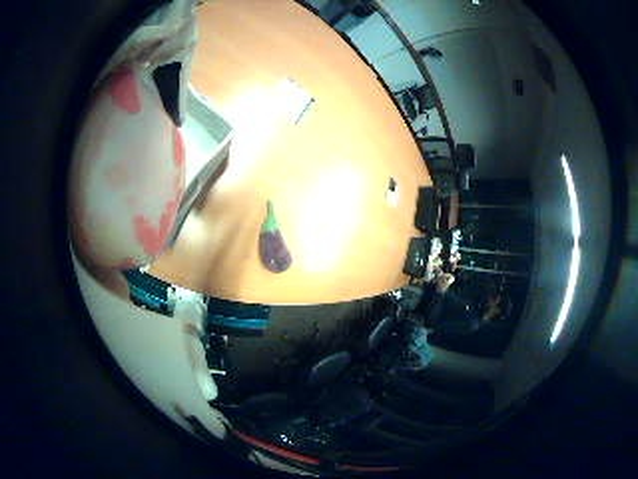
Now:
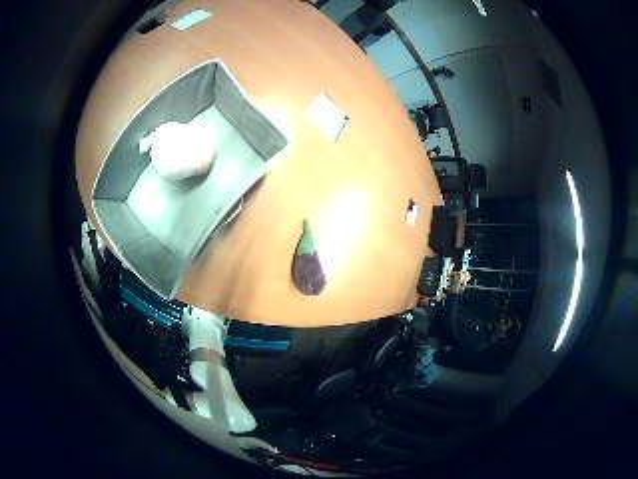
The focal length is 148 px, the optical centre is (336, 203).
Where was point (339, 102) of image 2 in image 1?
[305, 86]
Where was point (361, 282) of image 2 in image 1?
[337, 262]
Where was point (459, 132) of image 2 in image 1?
[449, 113]
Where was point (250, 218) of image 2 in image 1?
[216, 201]
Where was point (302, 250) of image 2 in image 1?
[264, 229]
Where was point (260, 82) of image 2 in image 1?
[223, 76]
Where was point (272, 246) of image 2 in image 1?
[238, 227]
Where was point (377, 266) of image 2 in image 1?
[354, 246]
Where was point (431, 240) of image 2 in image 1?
[417, 221]
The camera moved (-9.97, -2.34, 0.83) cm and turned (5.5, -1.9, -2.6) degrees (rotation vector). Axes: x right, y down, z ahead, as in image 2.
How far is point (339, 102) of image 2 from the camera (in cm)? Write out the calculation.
Same point in image 1: (305, 86)
Lens distortion: too large to triangulate
Estimated depth: about 53.4 cm
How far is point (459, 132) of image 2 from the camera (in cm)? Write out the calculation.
Same point in image 1: (449, 113)
Lens distortion: too large to triangulate
Estimated depth: about 228.8 cm
